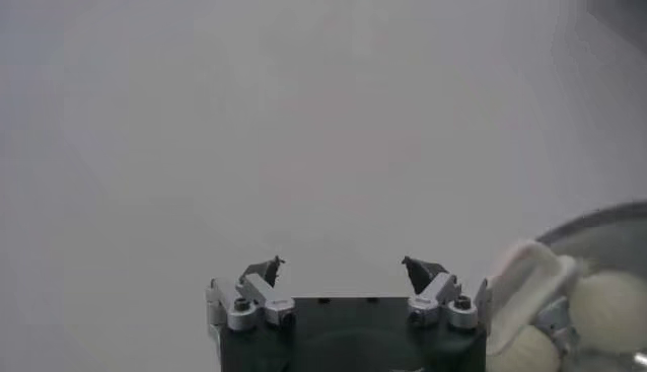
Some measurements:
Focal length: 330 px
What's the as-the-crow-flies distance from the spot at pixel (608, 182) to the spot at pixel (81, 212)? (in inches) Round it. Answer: I'd say 40 inches.
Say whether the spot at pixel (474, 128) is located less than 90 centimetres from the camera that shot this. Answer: Yes.
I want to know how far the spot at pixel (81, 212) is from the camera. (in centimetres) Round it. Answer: The depth is 61 centimetres.
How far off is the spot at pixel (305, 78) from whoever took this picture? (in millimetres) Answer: 657 millimetres or so.
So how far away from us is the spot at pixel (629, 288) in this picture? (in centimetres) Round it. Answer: The camera is 32 centimetres from the spot at pixel (629, 288).
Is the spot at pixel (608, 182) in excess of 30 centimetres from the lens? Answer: Yes.
